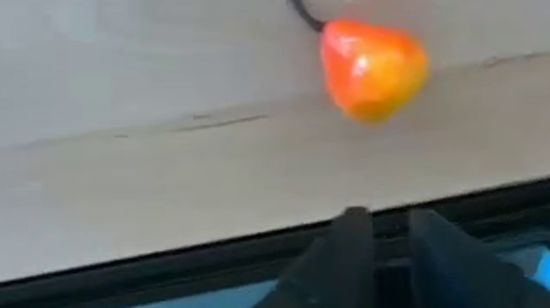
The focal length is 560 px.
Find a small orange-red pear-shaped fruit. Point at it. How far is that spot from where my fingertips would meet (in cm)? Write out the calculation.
Where the fingertips would meet: at (386, 235), depth ~ 11.0 cm
Small orange-red pear-shaped fruit: at (371, 54), depth ~ 18.5 cm
Ahead = object depth - fingertip depth = 18.5 - 11.0 = 7.5 cm
Right of the fingertips ~ 0.2 cm
Down from the fingertips ~ -4.7 cm
Distance = sqrt(ahead**2 + right**2 + down**2) = sqrt(7.5**2 + 0.2**2 + (-4.7)**2) = 8.9 cm
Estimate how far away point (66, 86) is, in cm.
19.9
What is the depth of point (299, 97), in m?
0.21
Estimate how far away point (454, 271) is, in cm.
7.5
